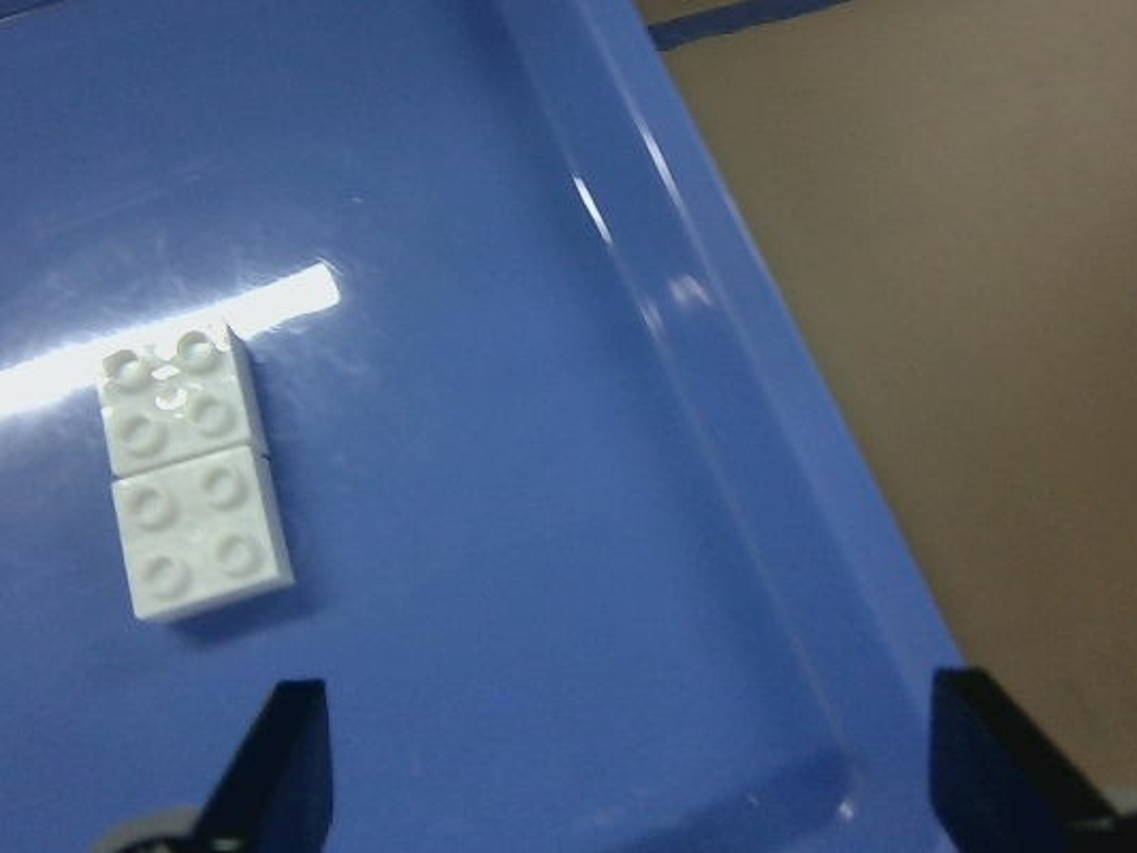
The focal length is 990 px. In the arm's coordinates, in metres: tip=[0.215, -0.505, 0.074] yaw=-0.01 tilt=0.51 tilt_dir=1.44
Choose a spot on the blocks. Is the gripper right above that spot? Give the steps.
Blocks: pixel (188, 476)
Going straight down, the gripper lands at: (582, 716)
Offset right in the image ≈ -0.091 m
Offset up in the image ≈ 0.053 m
Image right, in the arm's axes = (cos(yaw), sin(yaw)) = (cos(-0.01), sin(-0.01)) = (1.000, -0.010)
Image up, in the arm's axes = (-sin(yaw), cos(yaw)) = (0.010, 1.000)
Move = offset right * image right + offset up * image up = -0.091 * (1.000, -0.010) + 0.053 * (0.010, 1.000) = (-0.090, 0.054) m
Goal = tip + move = (0.215, -0.505) + (-0.090, 0.054) = (0.125, -0.451) m
Distance to move = sqrt((-0.090)^2 + 0.054^2) = 0.105 m
Lined up (within 0.02 m)? 0.105 >= 0.02, so no
